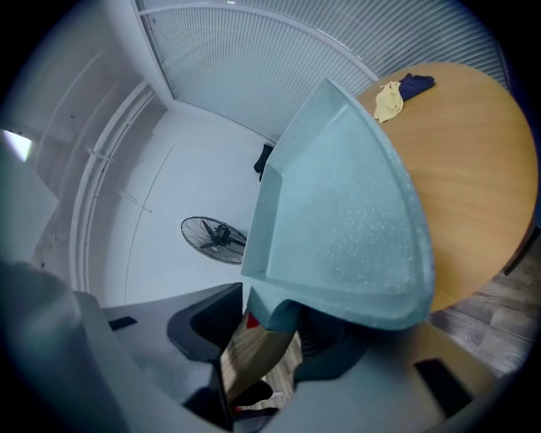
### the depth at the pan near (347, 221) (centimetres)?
9.9 centimetres

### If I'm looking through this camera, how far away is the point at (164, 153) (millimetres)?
1212 millimetres

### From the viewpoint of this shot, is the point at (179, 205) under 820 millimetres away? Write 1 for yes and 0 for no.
0

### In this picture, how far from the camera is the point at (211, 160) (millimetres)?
1328 millimetres

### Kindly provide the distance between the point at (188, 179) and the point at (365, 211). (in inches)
64.3 inches

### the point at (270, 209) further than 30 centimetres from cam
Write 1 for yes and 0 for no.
0

